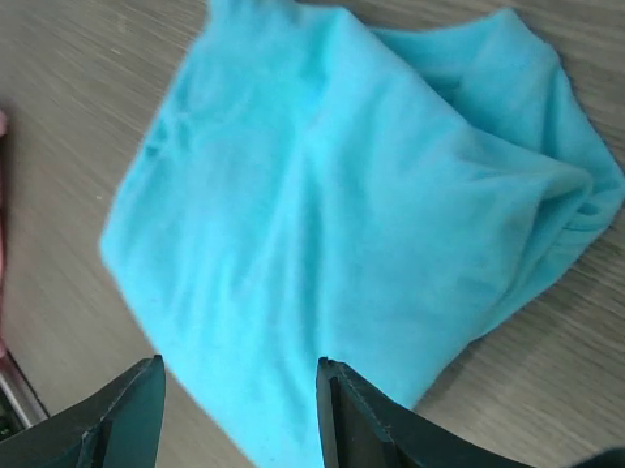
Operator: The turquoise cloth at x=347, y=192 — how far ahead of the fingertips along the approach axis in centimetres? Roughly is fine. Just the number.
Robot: 8
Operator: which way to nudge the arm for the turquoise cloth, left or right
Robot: right
